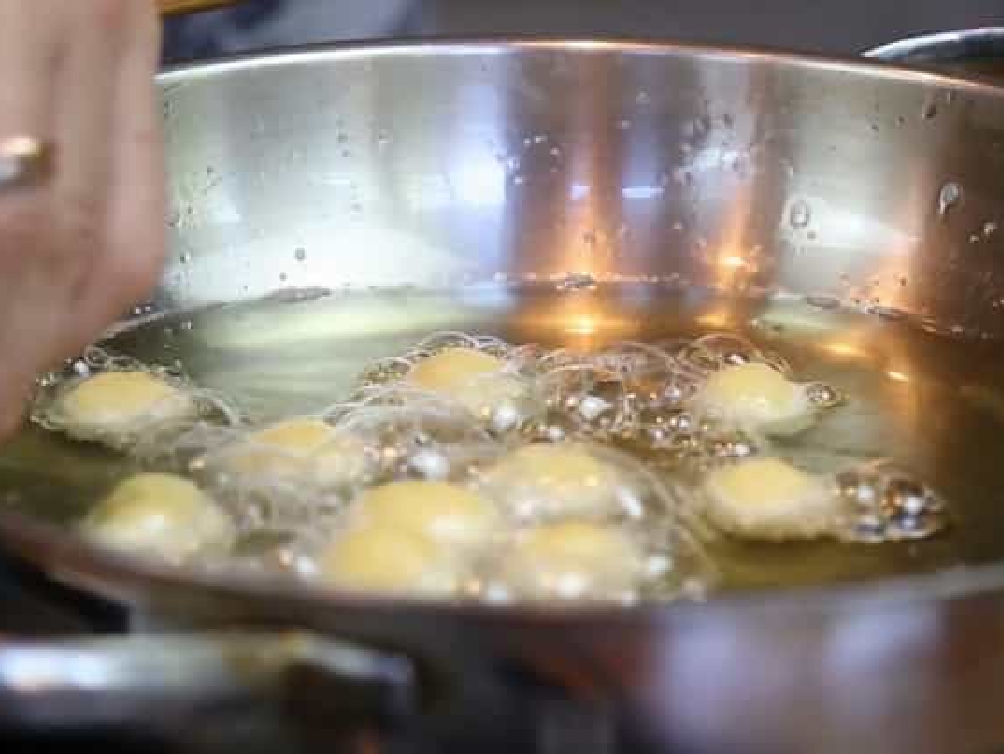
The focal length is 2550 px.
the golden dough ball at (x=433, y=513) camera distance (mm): 514
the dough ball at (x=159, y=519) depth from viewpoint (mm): 516
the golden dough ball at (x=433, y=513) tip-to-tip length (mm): 29
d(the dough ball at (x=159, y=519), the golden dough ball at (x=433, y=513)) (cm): 6
